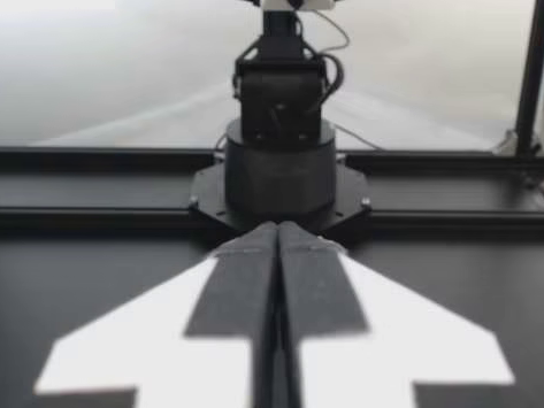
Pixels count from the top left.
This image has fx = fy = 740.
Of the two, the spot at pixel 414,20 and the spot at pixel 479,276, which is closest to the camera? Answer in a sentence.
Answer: Looking at the spot at pixel 414,20 and the spot at pixel 479,276, the camera sits closer to the spot at pixel 479,276.
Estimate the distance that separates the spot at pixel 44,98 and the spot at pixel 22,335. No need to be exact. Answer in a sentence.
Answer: A string stretched from the spot at pixel 44,98 to the spot at pixel 22,335 would measure 431 mm.
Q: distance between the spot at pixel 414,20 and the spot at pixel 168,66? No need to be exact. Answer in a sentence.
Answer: The distance separating the spot at pixel 414,20 and the spot at pixel 168,66 is roughly 317 mm.
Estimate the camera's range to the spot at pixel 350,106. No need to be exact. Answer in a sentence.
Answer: Along the camera's viewing axis, the spot at pixel 350,106 is 971 mm out.
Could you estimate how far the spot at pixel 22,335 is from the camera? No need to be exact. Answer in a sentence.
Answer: From the viewpoint of this photo, the spot at pixel 22,335 is 631 mm away.
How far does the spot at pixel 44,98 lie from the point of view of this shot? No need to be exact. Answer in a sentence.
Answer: The spot at pixel 44,98 sits 971 mm from the camera.
